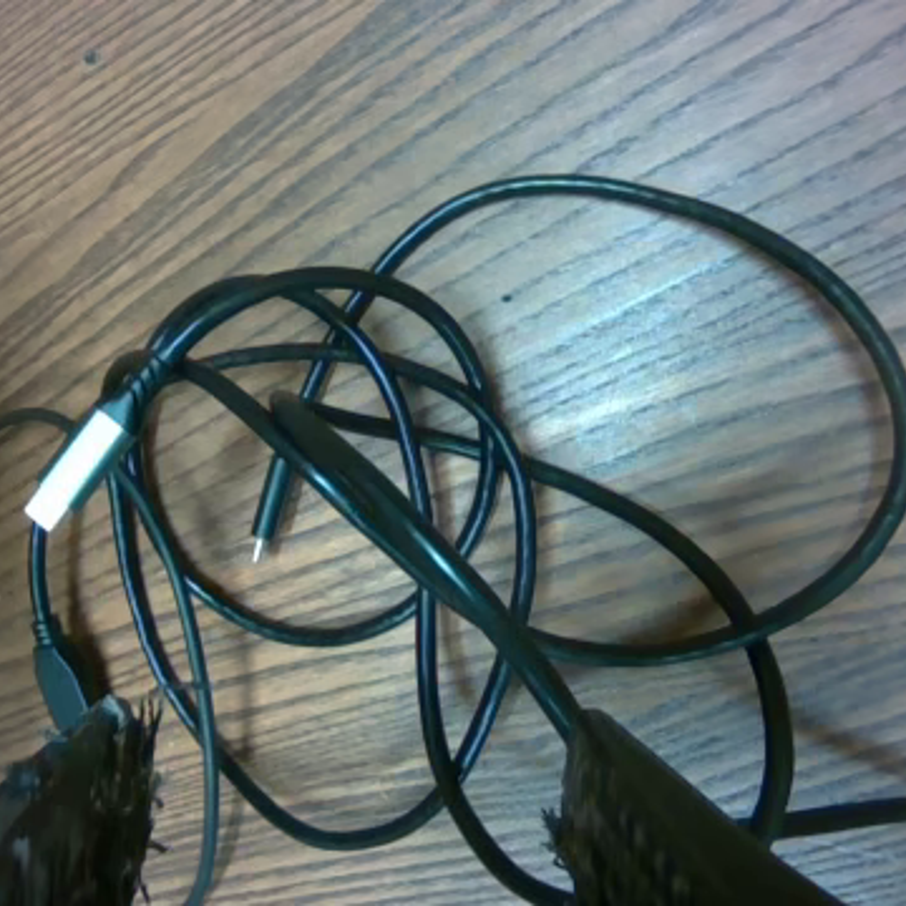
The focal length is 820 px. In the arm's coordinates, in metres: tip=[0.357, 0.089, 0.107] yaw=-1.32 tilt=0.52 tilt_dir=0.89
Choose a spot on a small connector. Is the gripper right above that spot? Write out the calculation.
Small connector: at (91, 451)
Going straight down, the gripper lands at: (517, 585)
Gap right in the picture ≈ -0.077 m
Gap up in the picture ≈ 0.033 m
Picture right, in the arm's axes = (cos(yaw), sin(yaw)) = (cos(-1.32), sin(-1.32)) = (0.248, -0.969)
Picture up, in the arm's axes = (-sin(yaw), cos(yaw)) = (0.969, 0.248)
Move = gap right · picture right + gap up · picture up = -0.077 · (0.248, -0.969) + 0.033 · (0.969, 0.248) = (0.013, 0.083) m
Goal = tip + move = (0.357, 0.089) + (0.013, 0.083) = (0.370, 0.172) m
Distance to move = √(0.013² + 0.083²) = 0.084 m
Lined up (within 0.02 m)? 0.084 ≥ 0.02, so no
